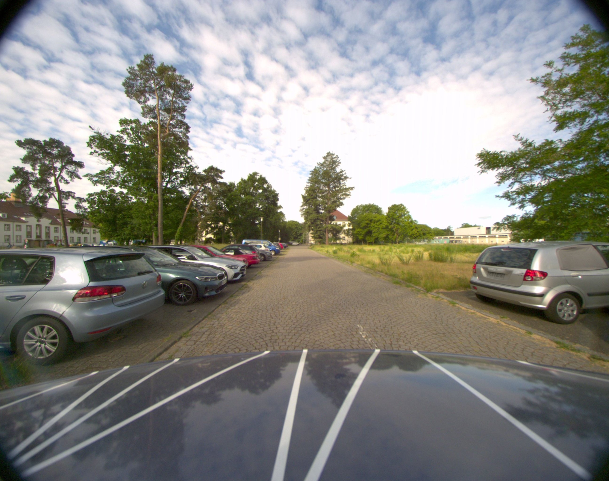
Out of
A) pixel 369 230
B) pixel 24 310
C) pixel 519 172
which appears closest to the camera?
pixel 24 310

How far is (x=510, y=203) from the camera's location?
983cm

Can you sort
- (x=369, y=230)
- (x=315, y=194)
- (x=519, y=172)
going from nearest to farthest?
(x=519, y=172), (x=315, y=194), (x=369, y=230)

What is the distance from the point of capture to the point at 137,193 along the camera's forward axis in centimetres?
4108

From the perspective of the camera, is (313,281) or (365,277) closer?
(313,281)

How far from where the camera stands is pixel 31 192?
3892 cm

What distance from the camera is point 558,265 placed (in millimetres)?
3895

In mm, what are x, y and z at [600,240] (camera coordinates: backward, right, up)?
(-7067, 9749, 69)

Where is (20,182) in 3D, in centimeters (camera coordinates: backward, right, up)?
(-3693, -4934, 1046)

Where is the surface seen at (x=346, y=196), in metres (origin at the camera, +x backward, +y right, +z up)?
(-62.06, 11.74, 13.49)

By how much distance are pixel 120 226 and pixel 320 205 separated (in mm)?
58872

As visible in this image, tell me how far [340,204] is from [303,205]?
13.0 meters

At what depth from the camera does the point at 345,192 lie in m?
61.5

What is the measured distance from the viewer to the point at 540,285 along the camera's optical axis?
12.9ft

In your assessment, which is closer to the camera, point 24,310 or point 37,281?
point 24,310

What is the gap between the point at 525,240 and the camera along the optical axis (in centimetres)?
765

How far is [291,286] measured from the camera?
803 cm

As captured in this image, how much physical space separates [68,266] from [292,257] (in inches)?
752

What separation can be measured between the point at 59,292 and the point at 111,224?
257 ft

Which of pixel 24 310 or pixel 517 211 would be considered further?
pixel 517 211

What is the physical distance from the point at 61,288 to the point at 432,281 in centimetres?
900

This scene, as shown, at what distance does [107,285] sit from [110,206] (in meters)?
76.1

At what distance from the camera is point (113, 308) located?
10.0 feet
